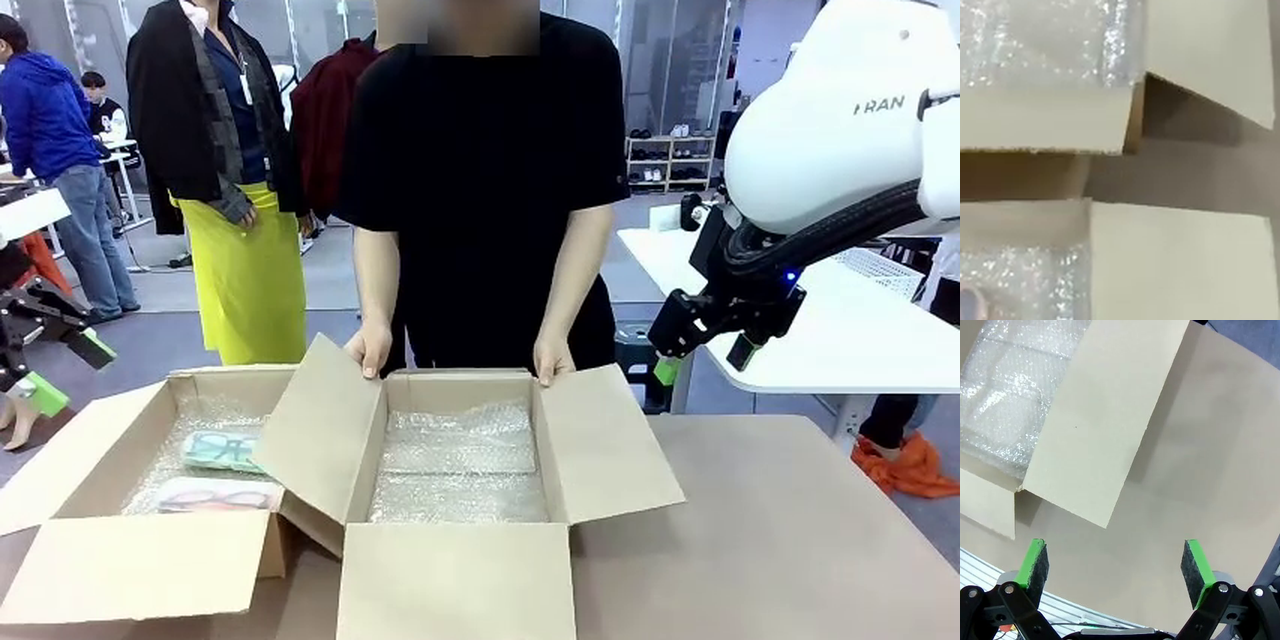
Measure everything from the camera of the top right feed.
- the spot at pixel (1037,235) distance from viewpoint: 424 mm
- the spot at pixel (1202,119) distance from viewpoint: 503 mm
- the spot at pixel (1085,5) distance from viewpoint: 547 mm
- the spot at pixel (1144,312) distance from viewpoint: 337 mm
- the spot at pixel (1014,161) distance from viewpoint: 468 mm
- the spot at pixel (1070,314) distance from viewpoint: 434 mm
